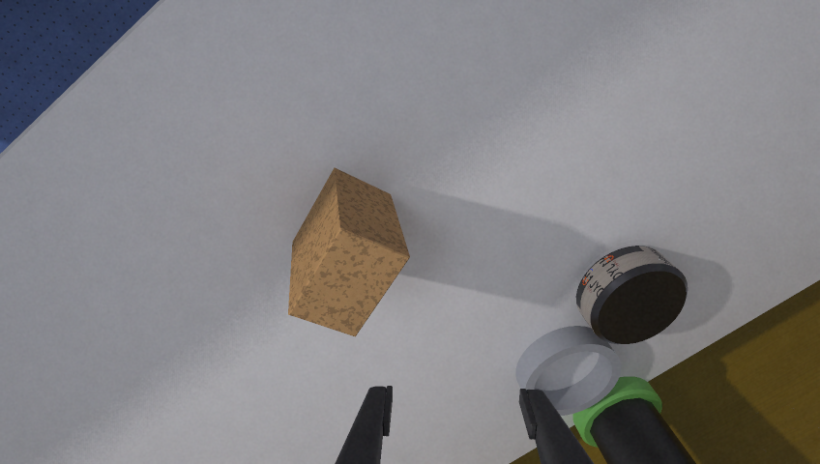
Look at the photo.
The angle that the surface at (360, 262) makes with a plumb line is 90 deg.
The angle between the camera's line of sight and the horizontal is 58 deg.
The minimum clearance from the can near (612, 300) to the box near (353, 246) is 19 cm.
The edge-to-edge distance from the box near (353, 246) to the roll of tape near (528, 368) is 20 cm.
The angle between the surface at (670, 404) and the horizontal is 90 deg.
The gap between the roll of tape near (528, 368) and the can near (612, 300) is 1 cm.
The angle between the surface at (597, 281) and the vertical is 0 deg.
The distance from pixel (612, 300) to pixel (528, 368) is 10 cm.
